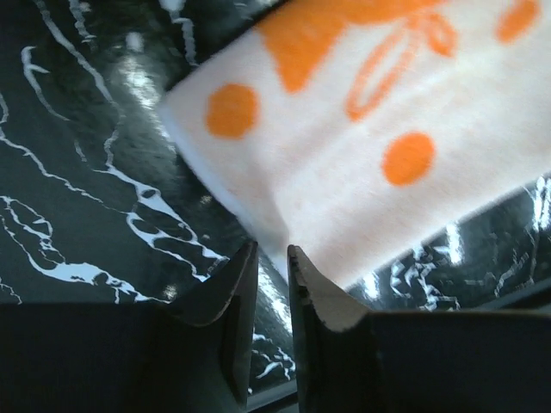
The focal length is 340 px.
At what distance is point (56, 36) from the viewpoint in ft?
0.393

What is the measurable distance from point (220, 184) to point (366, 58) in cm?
7.4

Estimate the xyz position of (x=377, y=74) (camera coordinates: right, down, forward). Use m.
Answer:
(0.038, -0.052, 0.127)

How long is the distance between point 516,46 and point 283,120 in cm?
10.0

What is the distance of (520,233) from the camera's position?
0.227 m

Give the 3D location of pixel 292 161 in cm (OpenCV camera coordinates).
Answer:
(0.6, -2.0, 13.7)

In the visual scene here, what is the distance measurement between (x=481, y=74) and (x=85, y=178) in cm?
17.8

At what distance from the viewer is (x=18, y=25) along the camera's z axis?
11.6 cm

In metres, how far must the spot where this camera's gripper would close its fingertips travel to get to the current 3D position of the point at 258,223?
0.015

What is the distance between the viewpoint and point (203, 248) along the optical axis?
184mm

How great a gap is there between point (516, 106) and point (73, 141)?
196 mm

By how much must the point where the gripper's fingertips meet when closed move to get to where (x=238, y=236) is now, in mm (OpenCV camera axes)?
(-19, -5, 35)

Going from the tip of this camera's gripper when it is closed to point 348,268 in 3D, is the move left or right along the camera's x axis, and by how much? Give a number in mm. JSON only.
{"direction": "right", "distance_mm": 38}

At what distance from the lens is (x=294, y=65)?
0.389ft

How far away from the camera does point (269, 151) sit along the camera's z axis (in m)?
0.132

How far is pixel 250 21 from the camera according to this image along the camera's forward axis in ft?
0.422

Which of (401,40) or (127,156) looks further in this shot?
(127,156)

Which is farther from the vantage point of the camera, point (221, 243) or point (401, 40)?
point (221, 243)

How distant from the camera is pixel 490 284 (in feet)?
0.830

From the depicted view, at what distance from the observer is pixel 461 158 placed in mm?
159

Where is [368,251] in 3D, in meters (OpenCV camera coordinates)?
(0.046, 0.021, 0.168)

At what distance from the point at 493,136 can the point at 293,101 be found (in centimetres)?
10.1

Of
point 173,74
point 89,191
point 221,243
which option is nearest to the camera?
point 173,74

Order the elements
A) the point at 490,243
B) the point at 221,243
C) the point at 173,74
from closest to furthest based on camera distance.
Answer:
the point at 173,74 → the point at 221,243 → the point at 490,243

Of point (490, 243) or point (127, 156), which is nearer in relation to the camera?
point (127, 156)

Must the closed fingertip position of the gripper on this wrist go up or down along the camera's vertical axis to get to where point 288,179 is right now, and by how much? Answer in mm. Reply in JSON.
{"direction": "up", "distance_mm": 32}

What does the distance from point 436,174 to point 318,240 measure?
65mm
